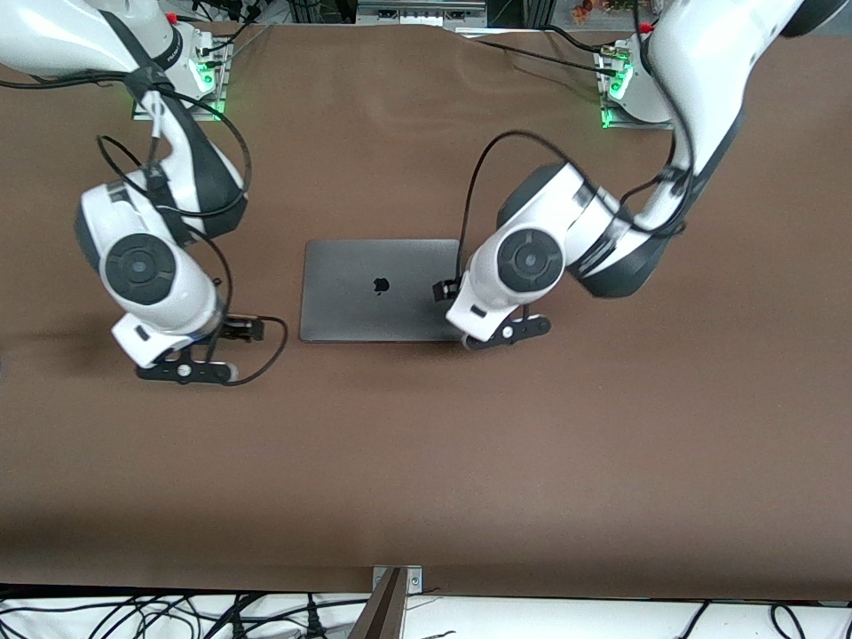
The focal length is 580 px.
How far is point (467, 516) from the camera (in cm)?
99.5
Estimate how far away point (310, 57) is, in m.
1.302
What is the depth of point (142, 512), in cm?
99.5
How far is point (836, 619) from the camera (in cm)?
95.2
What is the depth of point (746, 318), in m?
1.110
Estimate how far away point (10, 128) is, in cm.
124.7
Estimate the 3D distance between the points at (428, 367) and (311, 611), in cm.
45.1
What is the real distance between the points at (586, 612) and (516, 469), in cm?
25.1
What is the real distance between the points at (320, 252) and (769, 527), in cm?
94.0
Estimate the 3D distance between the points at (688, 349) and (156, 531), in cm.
100.9
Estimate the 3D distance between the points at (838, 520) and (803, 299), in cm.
40.6
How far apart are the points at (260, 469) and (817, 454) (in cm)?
98.7
